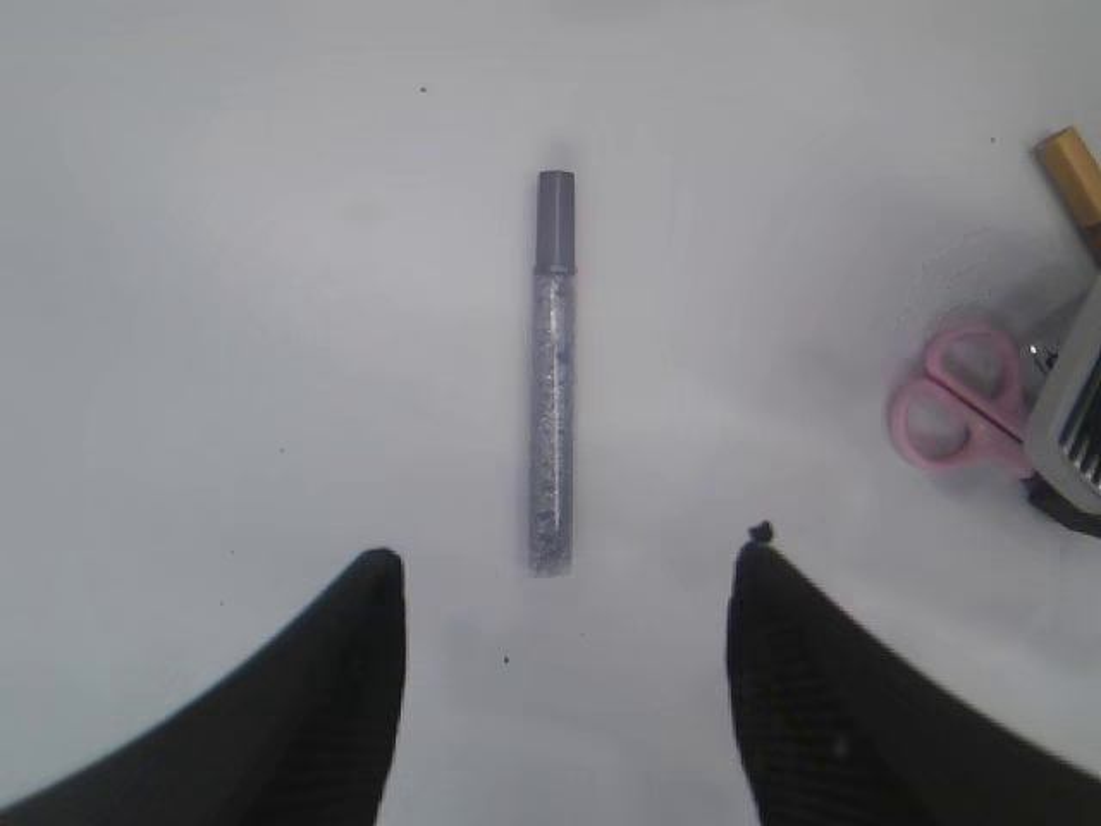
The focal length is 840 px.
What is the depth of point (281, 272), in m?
0.267
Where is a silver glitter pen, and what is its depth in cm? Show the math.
Location: (553, 370)
Edge pixels: (549, 575), (555, 171)
Apparent span = √((555 - 549)² + (575 - 171)²) = 404 px
True span ≈ 12.8 cm
Depth = focal length × true span / apparent span = 840 × 12.8 / 404 = 26.6 cm
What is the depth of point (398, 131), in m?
0.269
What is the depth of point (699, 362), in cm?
28.1
